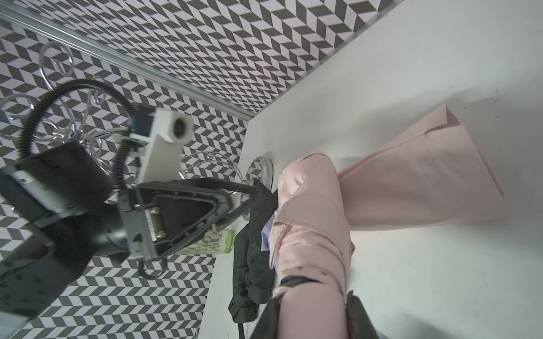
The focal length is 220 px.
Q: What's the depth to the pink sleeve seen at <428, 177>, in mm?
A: 139 millimetres
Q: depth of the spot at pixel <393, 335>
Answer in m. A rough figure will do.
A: 0.15 metres
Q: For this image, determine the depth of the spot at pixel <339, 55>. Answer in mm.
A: 338 millimetres
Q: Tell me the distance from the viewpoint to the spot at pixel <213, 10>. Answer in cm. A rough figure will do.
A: 41 centimetres
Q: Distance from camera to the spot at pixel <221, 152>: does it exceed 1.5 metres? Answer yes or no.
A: No
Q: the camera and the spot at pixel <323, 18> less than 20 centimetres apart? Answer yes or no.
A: No
